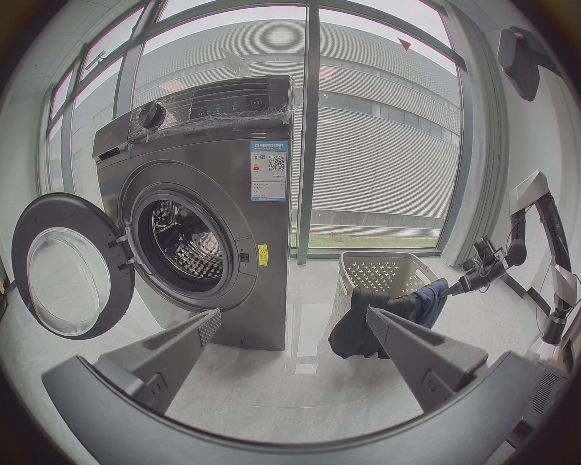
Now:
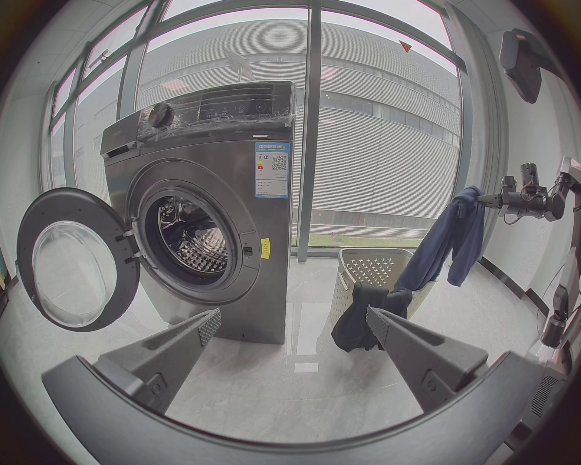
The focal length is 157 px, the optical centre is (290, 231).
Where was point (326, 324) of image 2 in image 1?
[327, 328]
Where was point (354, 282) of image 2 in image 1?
[353, 288]
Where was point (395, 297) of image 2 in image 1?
[396, 304]
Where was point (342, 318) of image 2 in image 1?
[340, 322]
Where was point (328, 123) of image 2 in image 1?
[328, 123]
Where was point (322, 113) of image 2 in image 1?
[321, 113]
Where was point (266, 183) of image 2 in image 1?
[262, 186]
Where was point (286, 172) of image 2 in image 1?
[284, 173]
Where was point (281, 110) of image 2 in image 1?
[278, 105]
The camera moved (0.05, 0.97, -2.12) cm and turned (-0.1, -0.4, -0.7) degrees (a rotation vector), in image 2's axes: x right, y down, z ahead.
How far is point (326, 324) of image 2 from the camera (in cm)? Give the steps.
In image 1: (327, 328)
Lens distortion: too large to triangulate
Depth by eye ~ 67.4 cm
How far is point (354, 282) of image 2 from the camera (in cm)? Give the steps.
In image 1: (353, 288)
Lens distortion: small
With the camera's turn undone = (353, 288) rotated by (0.1, 0.4, 0.7) degrees = (354, 289)
Disparity in y = 289 - 282 = 7 px, too small to triangulate
Depth by eye ~ 44.0 cm
